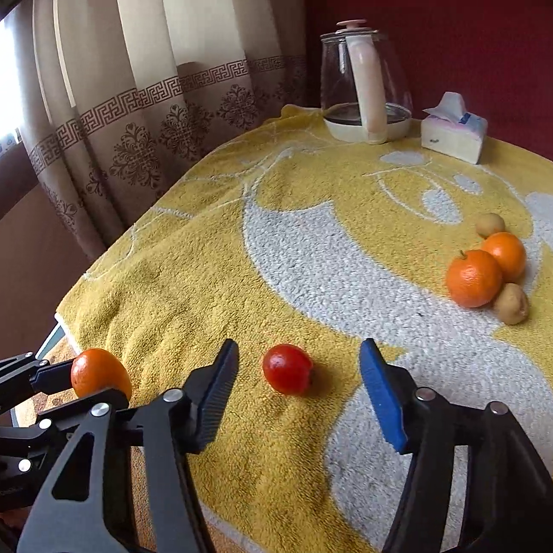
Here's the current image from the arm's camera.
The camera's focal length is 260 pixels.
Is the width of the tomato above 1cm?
yes

